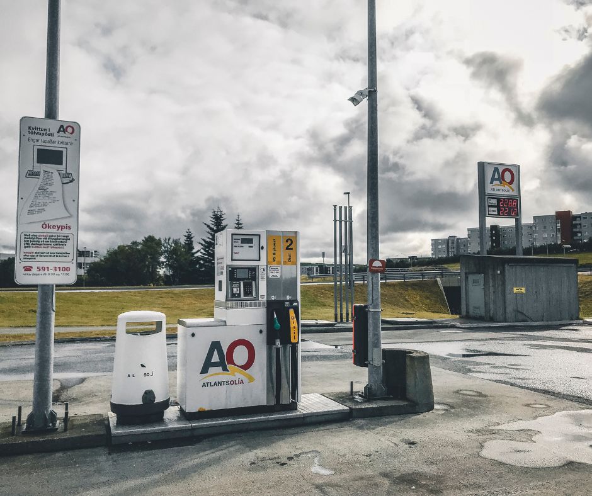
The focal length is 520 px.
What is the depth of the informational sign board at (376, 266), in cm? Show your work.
Endpoints: (368, 266), (386, 266)
Actual size: about 26.8 cm
Apparent size = 386 - 368 = 18 px
Distance = focal length * actual size / apparent size = 520 * 26.8 / 18 = 774.2 cm
